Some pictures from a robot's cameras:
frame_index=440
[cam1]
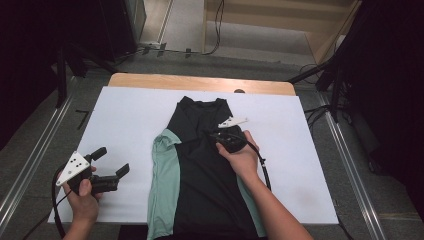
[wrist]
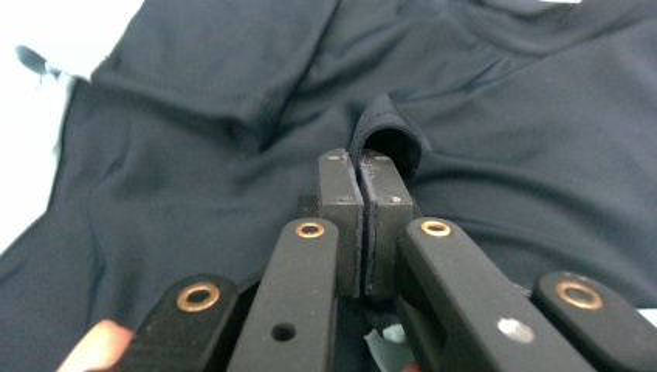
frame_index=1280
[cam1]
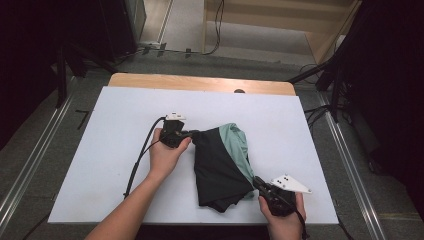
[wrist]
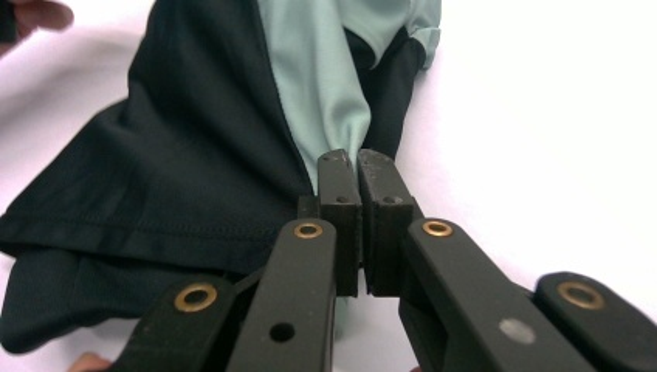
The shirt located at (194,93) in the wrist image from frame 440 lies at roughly 12.4 cm from the camera.
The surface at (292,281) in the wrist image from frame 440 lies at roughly 6.1 cm from the camera.
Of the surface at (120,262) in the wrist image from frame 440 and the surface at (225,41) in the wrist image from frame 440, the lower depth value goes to the surface at (120,262) in the wrist image from frame 440.
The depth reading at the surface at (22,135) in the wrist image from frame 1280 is 22.4 cm.
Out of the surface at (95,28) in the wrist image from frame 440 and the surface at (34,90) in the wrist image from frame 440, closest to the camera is the surface at (95,28) in the wrist image from frame 440.
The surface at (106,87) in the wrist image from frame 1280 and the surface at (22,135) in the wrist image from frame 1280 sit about 6.1 cm from each other.
